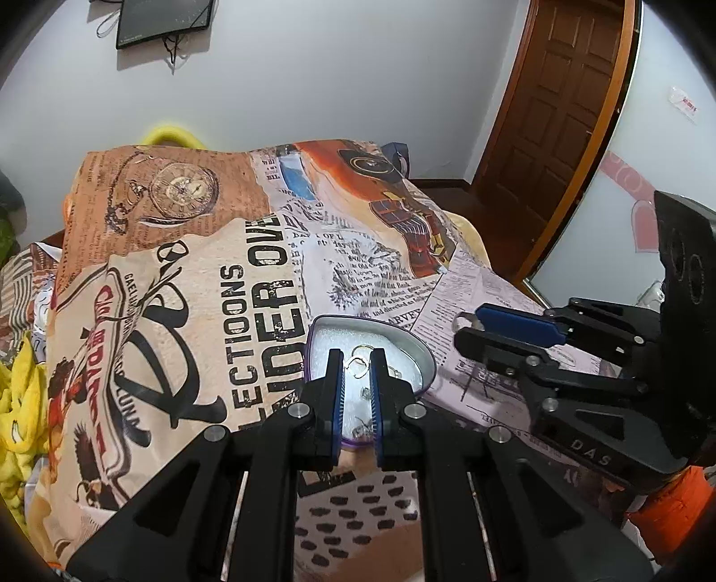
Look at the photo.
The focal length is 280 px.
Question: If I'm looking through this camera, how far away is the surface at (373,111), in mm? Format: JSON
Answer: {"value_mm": 1275}

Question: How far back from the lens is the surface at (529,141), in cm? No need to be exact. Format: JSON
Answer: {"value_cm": 141}

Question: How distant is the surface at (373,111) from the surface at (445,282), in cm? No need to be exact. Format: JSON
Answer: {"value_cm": 135}

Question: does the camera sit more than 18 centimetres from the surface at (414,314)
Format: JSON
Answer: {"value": true}

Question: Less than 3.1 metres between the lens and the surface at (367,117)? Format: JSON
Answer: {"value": true}

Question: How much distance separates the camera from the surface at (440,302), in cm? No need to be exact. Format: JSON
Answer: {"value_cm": 29}

